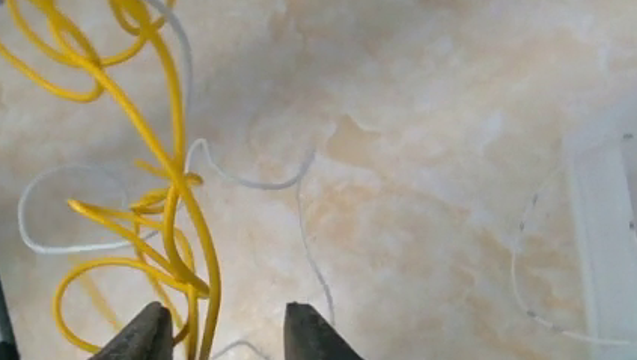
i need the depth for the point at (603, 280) 27.9 cm.
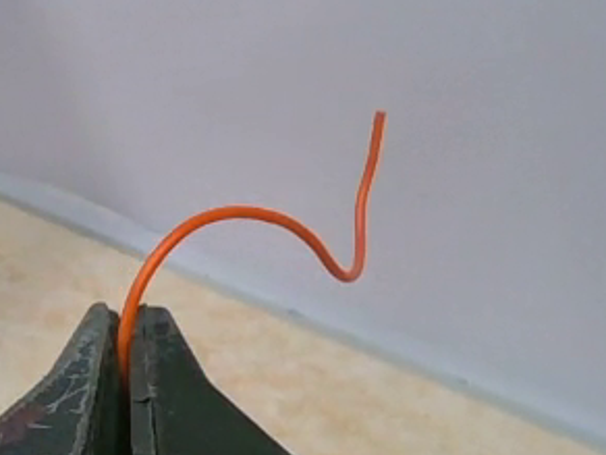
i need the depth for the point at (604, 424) 79.3 cm.
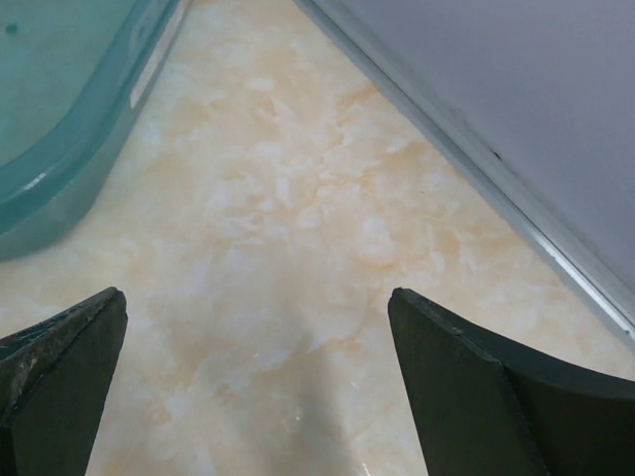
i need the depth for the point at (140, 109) 25.1 cm.
